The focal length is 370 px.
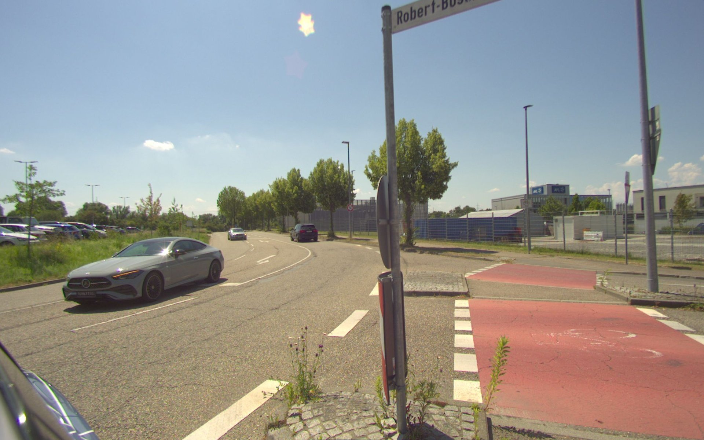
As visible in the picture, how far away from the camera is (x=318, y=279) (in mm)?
11064

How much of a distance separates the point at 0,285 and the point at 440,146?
1957cm

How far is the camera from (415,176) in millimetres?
21610

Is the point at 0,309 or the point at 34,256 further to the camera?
the point at 34,256

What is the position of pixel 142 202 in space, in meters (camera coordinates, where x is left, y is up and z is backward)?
(16.22, 1.21, -29.03)

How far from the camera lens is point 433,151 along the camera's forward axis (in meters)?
21.3

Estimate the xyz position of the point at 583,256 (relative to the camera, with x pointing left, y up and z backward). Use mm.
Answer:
(-10810, -1654, -16704)

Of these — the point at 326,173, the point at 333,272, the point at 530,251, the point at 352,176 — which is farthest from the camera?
the point at 326,173

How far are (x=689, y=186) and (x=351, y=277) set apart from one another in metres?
81.1

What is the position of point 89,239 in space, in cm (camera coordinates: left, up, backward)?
(1718, -134, -2447)

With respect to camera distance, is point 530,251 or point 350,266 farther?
point 530,251

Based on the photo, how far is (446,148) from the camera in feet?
70.4

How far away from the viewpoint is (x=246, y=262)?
18.2 m

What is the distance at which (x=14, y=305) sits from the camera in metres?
9.01

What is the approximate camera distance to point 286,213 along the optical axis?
60233 millimetres

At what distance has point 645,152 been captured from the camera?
256 inches

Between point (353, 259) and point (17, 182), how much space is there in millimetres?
14043

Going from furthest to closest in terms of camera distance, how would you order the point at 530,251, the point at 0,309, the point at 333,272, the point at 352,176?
the point at 352,176, the point at 530,251, the point at 333,272, the point at 0,309

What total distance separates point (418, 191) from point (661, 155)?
13.5m

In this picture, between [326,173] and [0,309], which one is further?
[326,173]

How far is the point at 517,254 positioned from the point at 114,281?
55.2ft

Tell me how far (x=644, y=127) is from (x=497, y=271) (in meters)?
6.24

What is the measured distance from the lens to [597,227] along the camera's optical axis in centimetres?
4554
